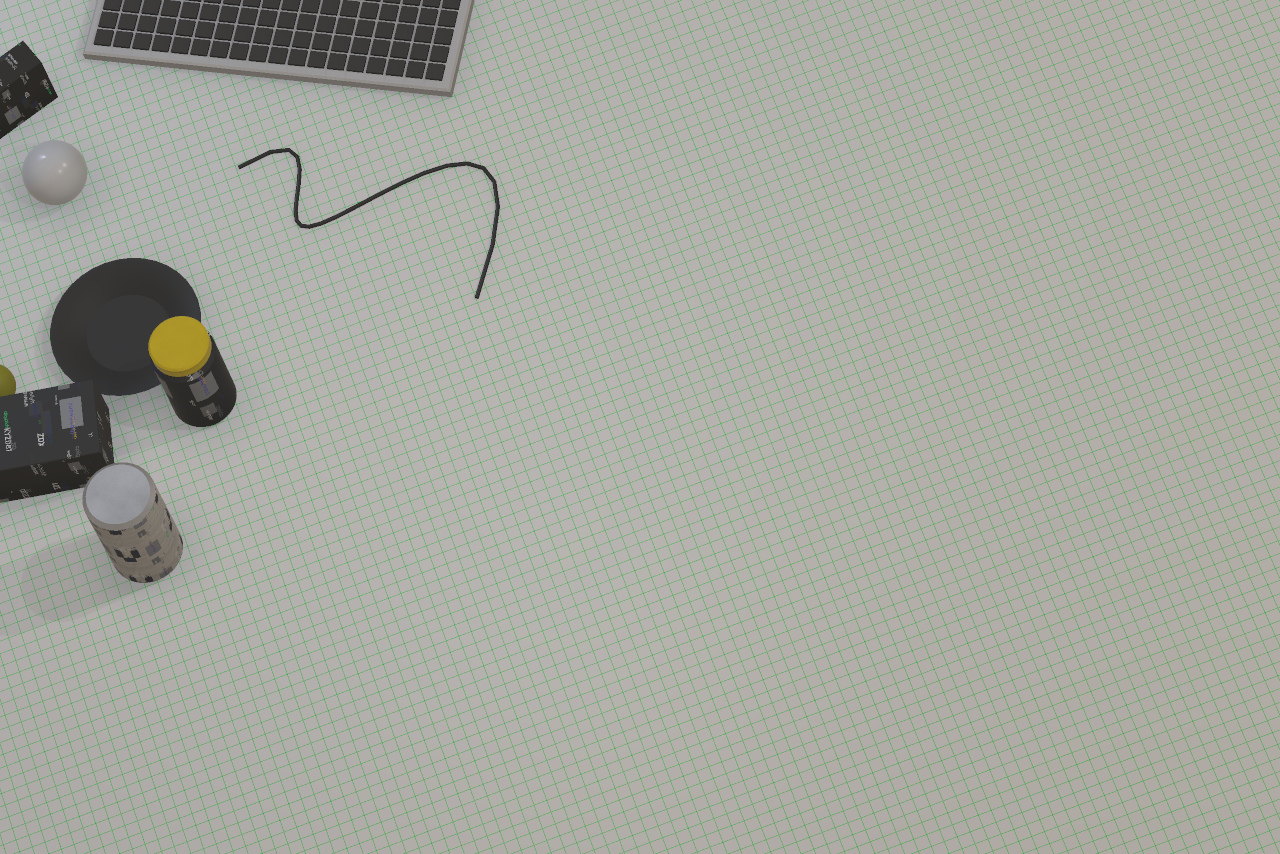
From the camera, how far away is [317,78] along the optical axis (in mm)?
5195

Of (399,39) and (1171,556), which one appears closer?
(1171,556)

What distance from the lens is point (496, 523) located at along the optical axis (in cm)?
498.3

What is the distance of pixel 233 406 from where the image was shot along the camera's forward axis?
506.3cm

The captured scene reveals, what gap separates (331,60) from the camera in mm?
5195

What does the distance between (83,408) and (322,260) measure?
270 mm

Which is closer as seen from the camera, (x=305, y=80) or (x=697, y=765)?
(x=697, y=765)

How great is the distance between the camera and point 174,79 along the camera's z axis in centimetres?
523.0

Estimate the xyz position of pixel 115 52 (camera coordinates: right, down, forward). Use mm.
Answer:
(-492, -352, 5236)

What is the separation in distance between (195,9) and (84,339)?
34.8 centimetres

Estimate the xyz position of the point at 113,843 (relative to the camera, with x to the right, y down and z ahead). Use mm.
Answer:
(-462, 366, 4900)

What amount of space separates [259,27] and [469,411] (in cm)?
45.3

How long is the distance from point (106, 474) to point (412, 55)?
1.758ft

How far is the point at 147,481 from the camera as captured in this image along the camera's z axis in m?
4.912

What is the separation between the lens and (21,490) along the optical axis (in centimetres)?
504.4

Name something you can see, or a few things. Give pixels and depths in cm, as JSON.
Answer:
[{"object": "ball", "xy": [54, 172], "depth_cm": 513.9}, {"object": "plate", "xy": [117, 322], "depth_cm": 512.1}]

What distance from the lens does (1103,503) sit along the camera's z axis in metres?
4.908
